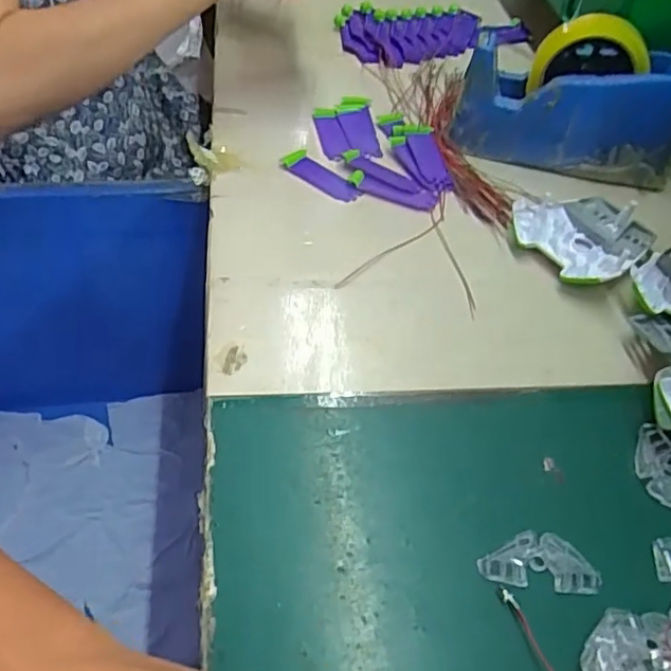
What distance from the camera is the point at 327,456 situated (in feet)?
1.258

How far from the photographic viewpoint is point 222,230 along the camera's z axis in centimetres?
51.7

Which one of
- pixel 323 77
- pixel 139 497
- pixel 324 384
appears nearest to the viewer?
pixel 324 384

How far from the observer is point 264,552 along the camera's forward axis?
33.9cm

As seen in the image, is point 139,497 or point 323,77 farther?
point 139,497

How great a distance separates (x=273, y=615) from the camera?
318 millimetres

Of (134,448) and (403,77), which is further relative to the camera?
(134,448)

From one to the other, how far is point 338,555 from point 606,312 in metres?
0.289

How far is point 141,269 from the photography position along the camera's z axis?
702 millimetres

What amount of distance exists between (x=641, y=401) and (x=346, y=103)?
0.406m

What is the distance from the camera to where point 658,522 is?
372mm

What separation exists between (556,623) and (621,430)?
14.1 centimetres

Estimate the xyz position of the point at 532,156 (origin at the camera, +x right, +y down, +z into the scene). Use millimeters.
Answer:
(184, -167, 595)

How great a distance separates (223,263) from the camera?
1.595 ft

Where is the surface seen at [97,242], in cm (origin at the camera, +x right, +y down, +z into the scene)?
(-25.1, -9.7, 66.6)

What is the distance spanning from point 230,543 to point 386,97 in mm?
495

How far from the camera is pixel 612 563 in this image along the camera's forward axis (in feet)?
1.167

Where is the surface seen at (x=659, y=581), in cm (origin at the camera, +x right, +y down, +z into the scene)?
(18.4, 14.0, 34.9)

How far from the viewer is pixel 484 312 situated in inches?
18.72

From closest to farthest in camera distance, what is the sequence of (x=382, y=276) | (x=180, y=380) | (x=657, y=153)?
(x=382, y=276), (x=657, y=153), (x=180, y=380)

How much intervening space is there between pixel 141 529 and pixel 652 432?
0.578m

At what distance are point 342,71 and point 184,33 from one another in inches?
13.74
